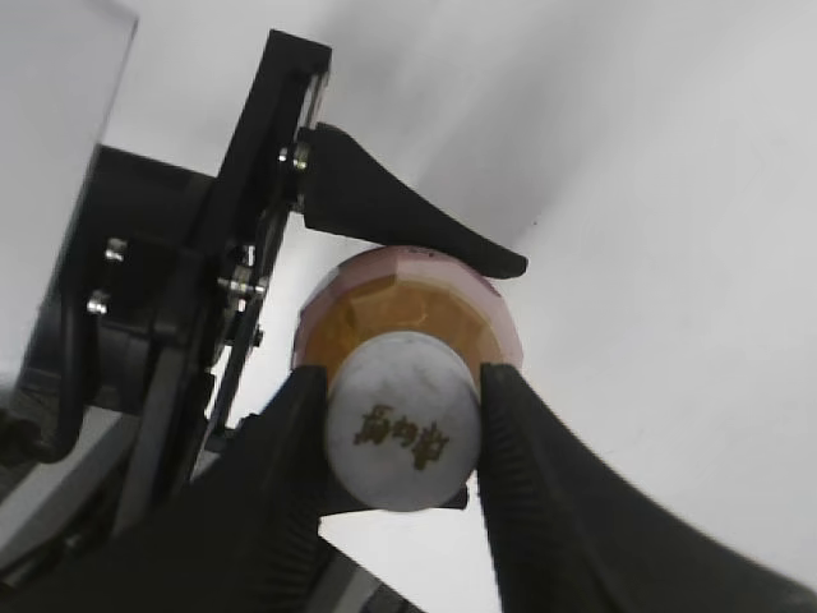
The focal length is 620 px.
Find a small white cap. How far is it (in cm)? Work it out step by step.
Location: (404, 433)
Opposite edges: (403, 332), (403, 511)
Apparent span = 511 − 332 = 179 px
Actual span ≈ 3.1 cm
Depth = focal length × actual span / apparent span = 620 × 3.1 / 179 = 10.7 cm
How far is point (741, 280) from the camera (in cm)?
31.9
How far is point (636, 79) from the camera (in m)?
0.305
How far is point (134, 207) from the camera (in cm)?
15.2
